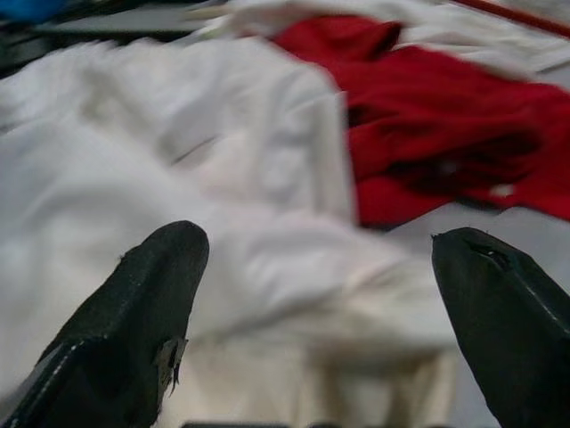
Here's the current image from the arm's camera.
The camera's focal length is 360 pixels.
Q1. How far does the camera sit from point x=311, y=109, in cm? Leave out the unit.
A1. 22.4

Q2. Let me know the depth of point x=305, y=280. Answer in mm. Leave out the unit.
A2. 148

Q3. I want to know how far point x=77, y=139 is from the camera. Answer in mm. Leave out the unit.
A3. 208

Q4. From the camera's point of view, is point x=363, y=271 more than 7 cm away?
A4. yes

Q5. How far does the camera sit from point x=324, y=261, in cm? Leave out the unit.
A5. 16.0

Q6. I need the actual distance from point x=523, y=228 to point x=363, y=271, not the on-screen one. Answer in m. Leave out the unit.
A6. 0.120

